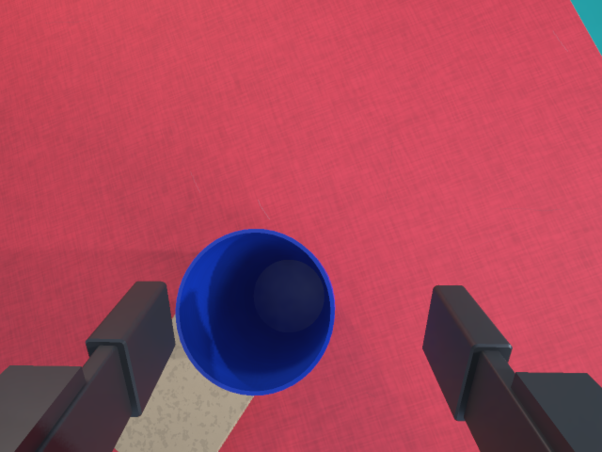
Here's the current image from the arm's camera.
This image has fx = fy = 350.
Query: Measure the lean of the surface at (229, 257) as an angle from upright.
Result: 3 degrees.
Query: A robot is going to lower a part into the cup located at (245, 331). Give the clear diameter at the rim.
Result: 6.5 cm.
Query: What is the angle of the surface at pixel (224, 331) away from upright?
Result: 4 degrees.
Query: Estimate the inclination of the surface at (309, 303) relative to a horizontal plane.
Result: 0 degrees.
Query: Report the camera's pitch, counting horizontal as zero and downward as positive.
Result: 80 degrees.
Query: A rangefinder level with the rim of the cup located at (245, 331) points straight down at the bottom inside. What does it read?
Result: 9.7 cm.
